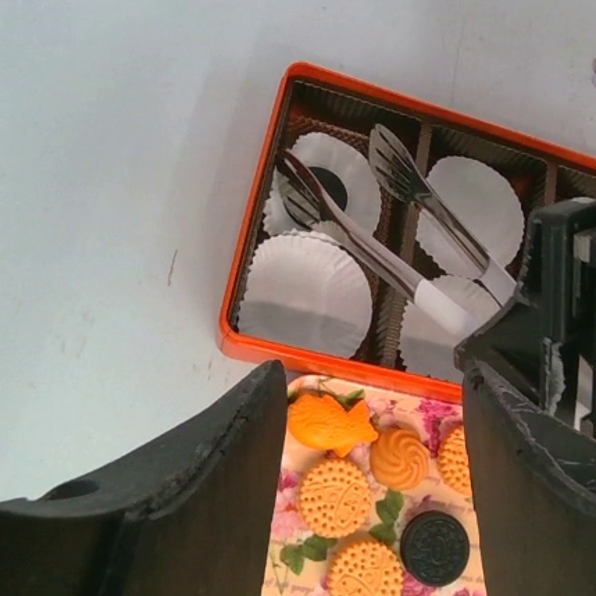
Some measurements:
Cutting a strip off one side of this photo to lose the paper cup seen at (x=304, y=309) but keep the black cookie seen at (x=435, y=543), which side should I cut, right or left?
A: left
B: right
A
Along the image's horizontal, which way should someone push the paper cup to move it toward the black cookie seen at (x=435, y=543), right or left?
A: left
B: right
B
